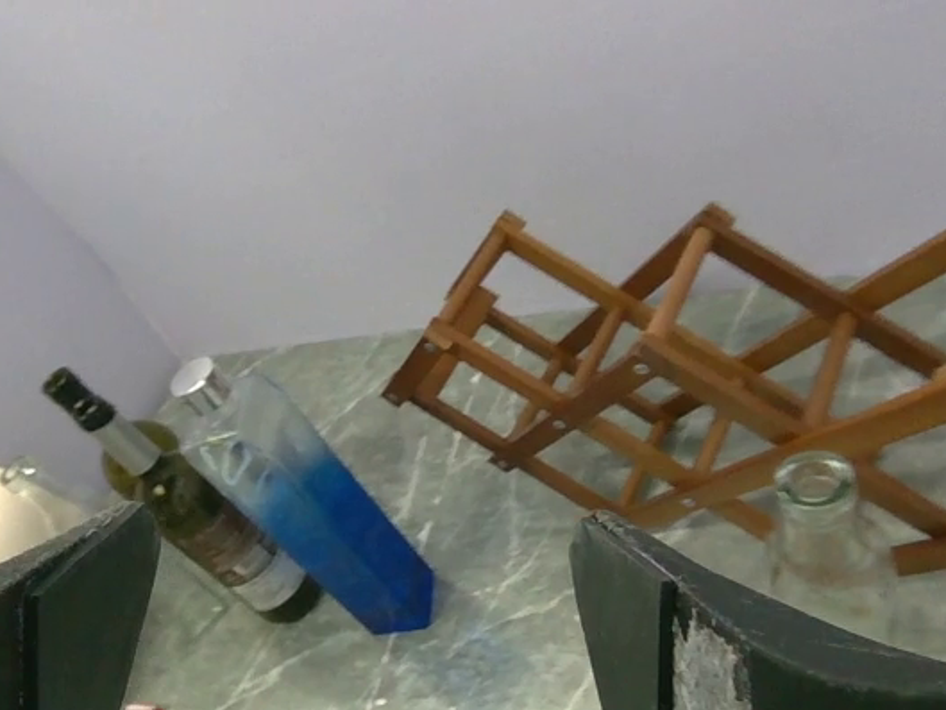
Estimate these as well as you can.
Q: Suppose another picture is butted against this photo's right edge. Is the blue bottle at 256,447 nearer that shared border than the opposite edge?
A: no
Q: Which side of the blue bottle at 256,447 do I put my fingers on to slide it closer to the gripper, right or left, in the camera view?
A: left
